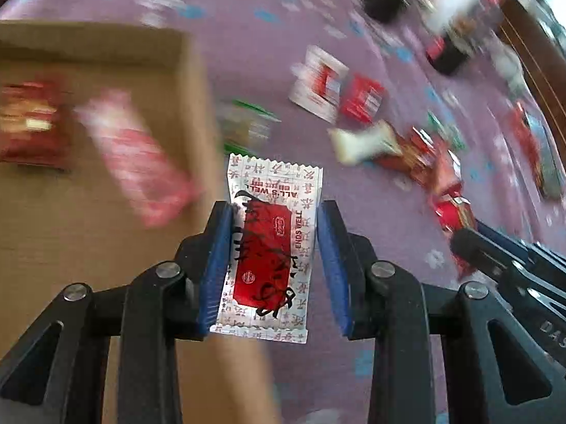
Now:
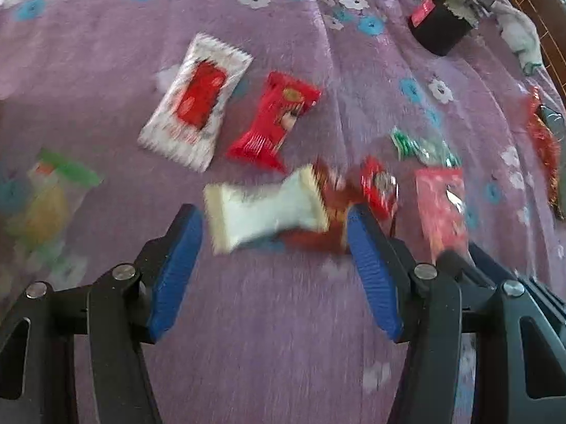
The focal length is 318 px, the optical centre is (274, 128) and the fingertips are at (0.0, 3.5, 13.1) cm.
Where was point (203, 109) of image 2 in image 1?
[326, 88]
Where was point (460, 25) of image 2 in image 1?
[463, 57]
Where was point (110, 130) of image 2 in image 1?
[272, 93]
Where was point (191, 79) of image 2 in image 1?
[317, 71]
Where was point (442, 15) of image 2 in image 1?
[450, 50]
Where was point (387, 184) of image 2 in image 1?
[427, 139]
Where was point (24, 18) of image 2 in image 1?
[188, 17]
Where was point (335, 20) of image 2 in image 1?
[383, 50]
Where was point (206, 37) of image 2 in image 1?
[316, 49]
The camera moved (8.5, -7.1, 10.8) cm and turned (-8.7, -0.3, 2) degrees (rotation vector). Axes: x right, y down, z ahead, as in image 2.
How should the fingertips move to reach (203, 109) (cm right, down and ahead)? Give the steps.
In image 1: (326, 88)
Lens distortion: small
Without the rotation = (326, 88) rotated by (8.7, 0.3, -2) degrees = (327, 36)
Disparity in x = 327 - 203 = 124 px
Pixels from centre = 327 - 274 = 53 px
Depth = (focal length * move right - pixels from centre * move ahead) / disparity = (318 * 8.5 - 53 * 10.8) / 124 = (2703 - 572.4) / 124 = 2130.6 / 124 = 17.2 cm
Right of the camera = (x - centre x) * depth / focal length = (203 - 274) * 17.2 / 318 = -3.8 cm
Down from the camera = (y - centre y) * depth / focal length = (109 - 128) * 17.2 / 318 = -1.0 cm
Offset = (right, down, depth) - fingertips = (-3.8, -1.0, 17.2) - (0.0, 3.5, 13.1) = (-3.8, -4.5, 4.1) cm
Would the fingertips close on that exact spot? no
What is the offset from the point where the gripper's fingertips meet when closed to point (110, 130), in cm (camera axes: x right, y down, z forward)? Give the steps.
In image 1: (272, 93)
Lens distortion: too large to triangulate
Depth by eye ≈ 15.5 cm
Right of the camera ≈ -8.8 cm
Down from the camera ≈ 0.1 cm
Offset = (right, down, depth) - fingertips = (-8.8, 0.1, 15.5) - (0.0, 3.5, 13.1) = (-8.8, -3.4, 2.4) cm
Would the fingertips close on that exact spot? no
